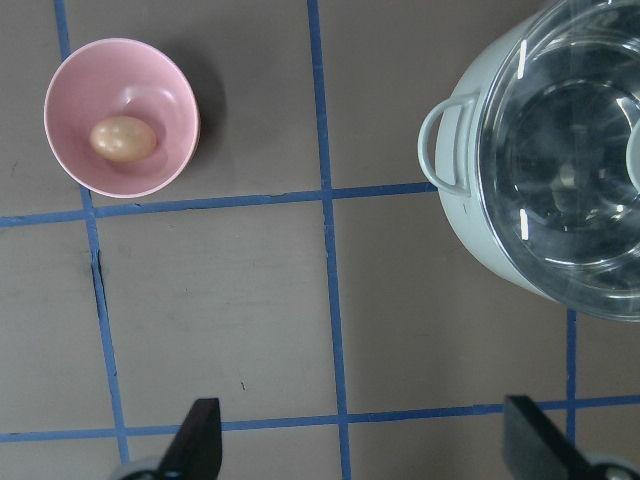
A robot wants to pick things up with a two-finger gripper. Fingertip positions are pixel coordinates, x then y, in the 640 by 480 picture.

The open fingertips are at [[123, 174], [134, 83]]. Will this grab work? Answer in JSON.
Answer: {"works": false, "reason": "too_narrow"}

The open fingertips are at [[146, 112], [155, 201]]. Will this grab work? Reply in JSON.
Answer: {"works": true}

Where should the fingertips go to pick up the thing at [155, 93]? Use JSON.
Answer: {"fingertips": [[128, 202], [145, 111]]}

